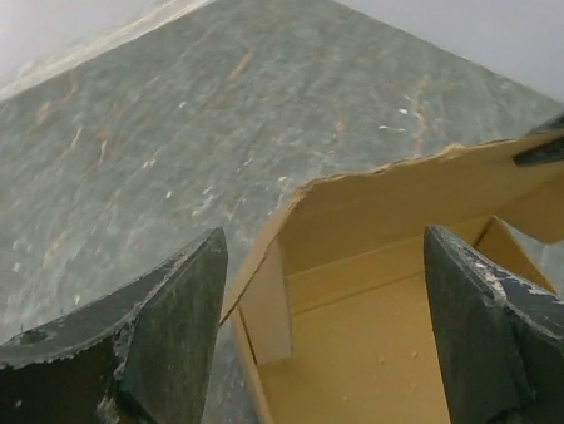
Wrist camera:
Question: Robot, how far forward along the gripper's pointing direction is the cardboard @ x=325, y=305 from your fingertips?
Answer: 10.9 cm

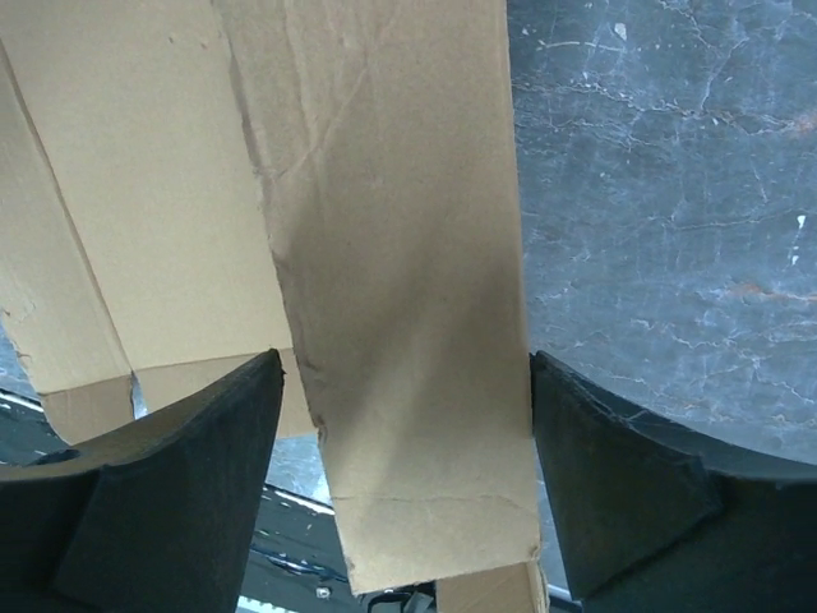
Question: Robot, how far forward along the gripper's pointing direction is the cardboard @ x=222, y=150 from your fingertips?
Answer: 16.6 cm

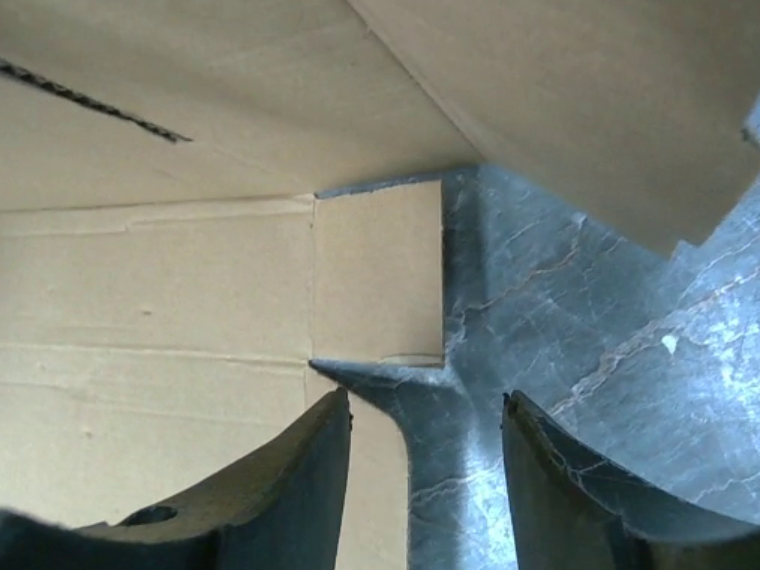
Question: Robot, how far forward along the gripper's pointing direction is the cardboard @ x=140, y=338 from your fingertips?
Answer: 6.8 cm

